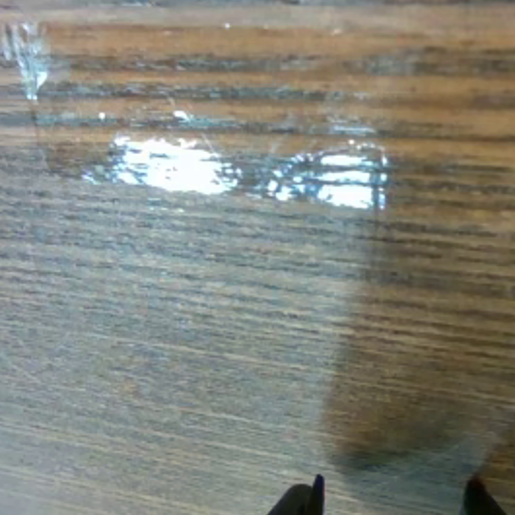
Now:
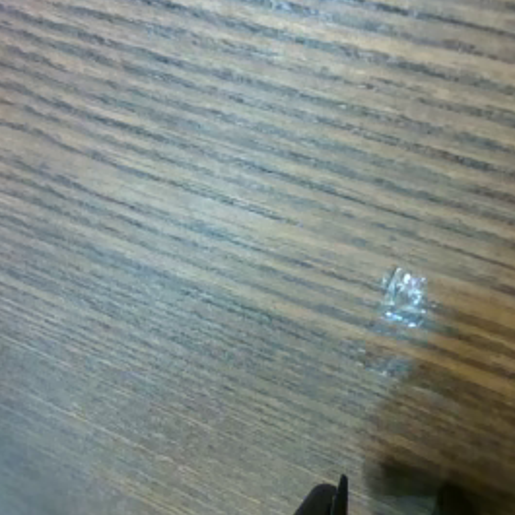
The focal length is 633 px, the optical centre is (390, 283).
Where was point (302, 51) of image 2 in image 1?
out of view
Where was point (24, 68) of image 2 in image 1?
out of view
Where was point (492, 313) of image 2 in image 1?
[129, 43]
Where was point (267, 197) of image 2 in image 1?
out of view
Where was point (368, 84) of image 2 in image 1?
out of view
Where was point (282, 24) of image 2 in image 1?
out of view
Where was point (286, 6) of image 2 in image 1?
out of view
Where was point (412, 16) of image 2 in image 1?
out of view
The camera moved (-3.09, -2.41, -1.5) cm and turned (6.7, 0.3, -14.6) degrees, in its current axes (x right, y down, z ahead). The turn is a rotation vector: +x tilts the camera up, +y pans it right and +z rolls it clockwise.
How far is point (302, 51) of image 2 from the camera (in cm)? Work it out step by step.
In image 1: out of view, so can't triangulate
Depth ≈ 6.8 cm
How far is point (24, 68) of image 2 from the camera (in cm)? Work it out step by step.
In image 1: out of view, so can't triangulate
Depth ≈ 8.5 cm
